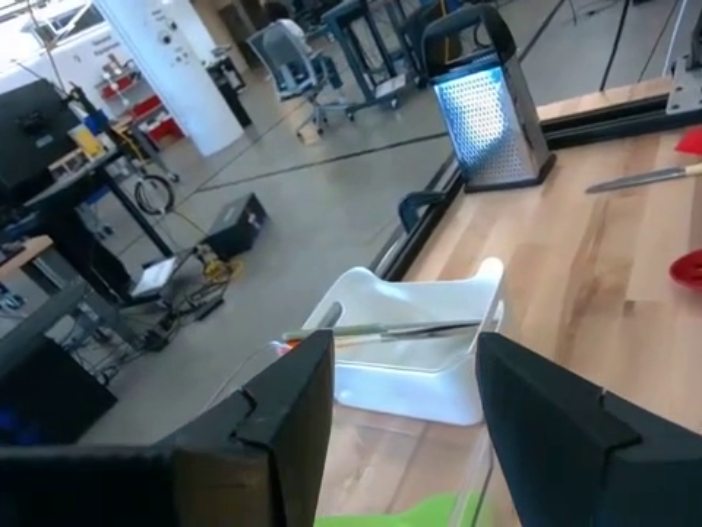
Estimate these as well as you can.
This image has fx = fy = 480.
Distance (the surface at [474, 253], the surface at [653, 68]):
9.2 ft
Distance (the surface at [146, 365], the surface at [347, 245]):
4.4 ft
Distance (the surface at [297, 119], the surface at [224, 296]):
10.8 ft
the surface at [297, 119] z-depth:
18.5 ft
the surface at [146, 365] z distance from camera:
9.0 ft
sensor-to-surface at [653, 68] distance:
8.7 ft
